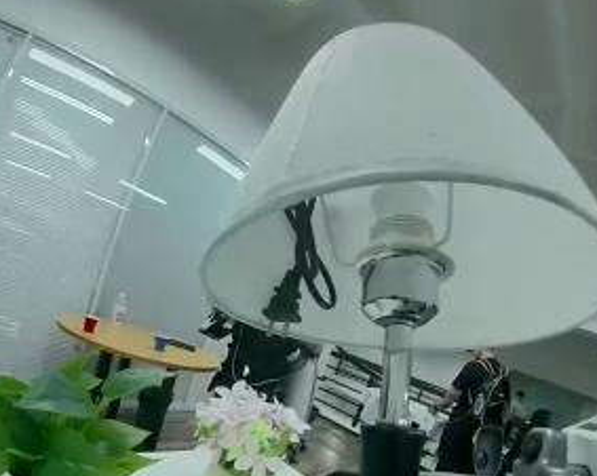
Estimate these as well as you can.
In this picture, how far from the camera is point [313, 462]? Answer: around 223 cm
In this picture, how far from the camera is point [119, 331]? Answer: around 150 cm
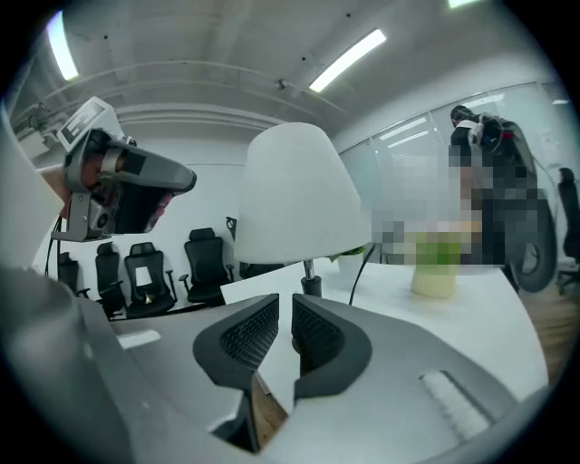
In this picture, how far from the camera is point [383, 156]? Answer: around 183 cm
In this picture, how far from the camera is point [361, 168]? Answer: around 222 cm
